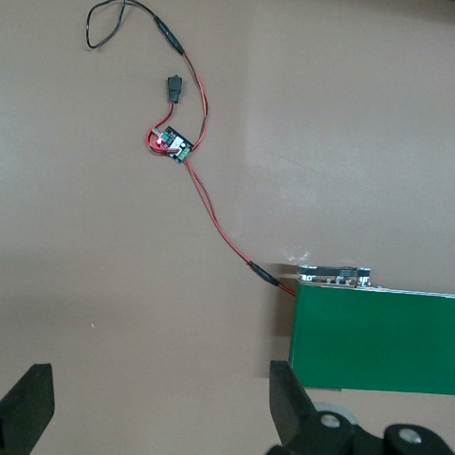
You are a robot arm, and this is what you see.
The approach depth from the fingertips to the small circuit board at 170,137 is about 41 cm.
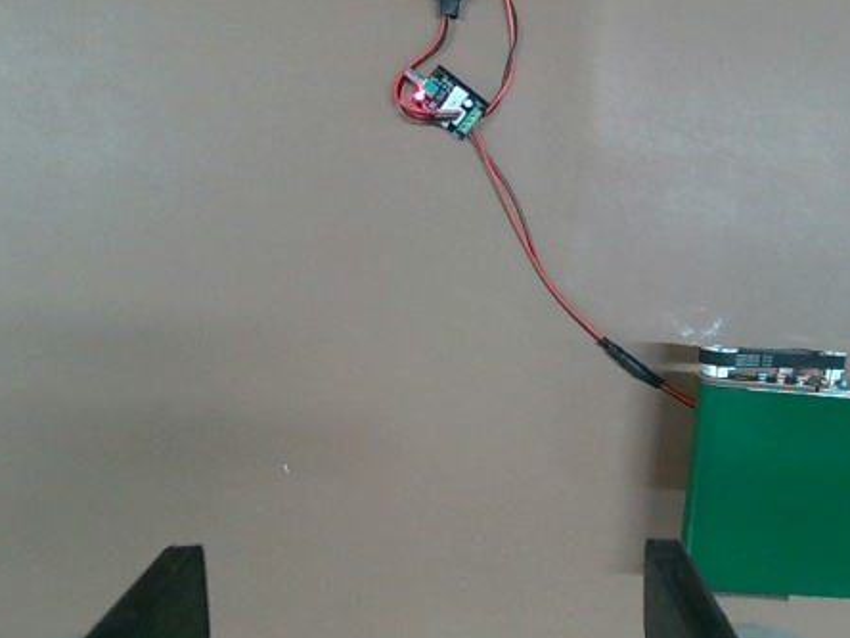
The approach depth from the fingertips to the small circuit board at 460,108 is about 41 cm.
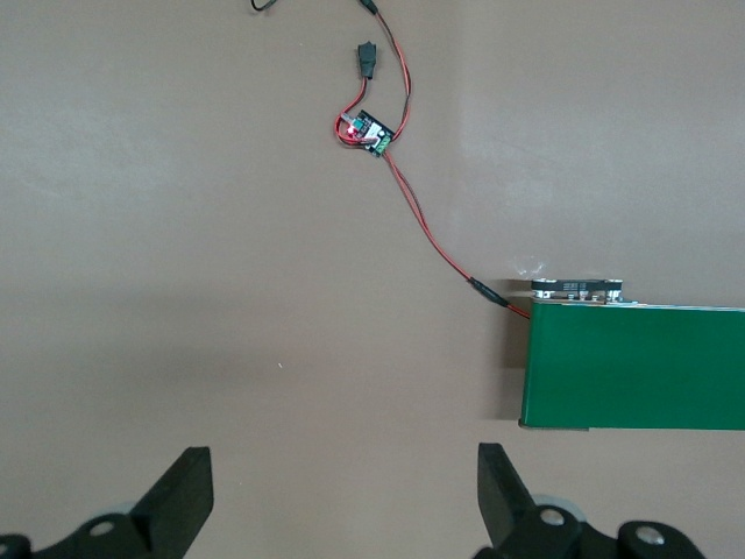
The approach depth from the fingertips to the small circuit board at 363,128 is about 39 cm.
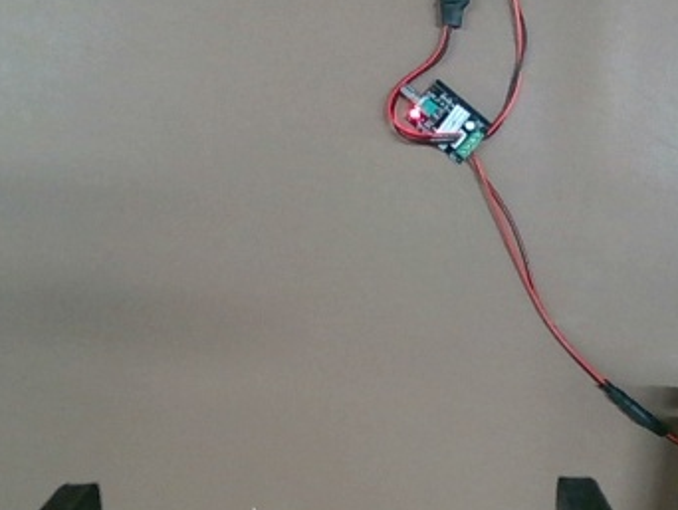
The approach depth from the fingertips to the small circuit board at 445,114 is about 36 cm.
